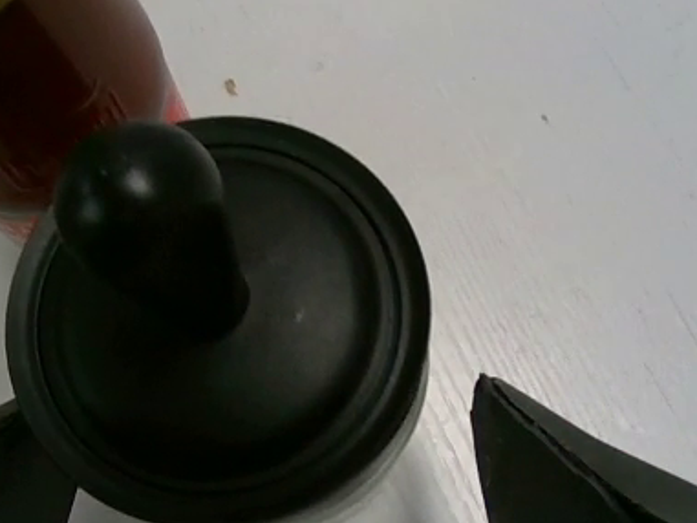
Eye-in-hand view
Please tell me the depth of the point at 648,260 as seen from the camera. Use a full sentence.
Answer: The depth of the point at 648,260 is 21.4 centimetres.
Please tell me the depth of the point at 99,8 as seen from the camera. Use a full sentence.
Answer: The depth of the point at 99,8 is 11.7 centimetres.
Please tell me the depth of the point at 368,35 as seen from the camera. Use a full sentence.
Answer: The depth of the point at 368,35 is 24.3 centimetres.
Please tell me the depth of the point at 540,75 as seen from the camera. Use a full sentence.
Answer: The depth of the point at 540,75 is 23.6 centimetres.
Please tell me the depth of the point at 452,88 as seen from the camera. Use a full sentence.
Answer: The depth of the point at 452,88 is 23.5 centimetres.
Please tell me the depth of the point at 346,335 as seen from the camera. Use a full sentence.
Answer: The depth of the point at 346,335 is 9.7 centimetres.
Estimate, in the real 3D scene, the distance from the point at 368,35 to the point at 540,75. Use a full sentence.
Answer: Between the point at 368,35 and the point at 540,75, the distance is 5.7 centimetres.
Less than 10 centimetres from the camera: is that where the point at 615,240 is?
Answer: No.
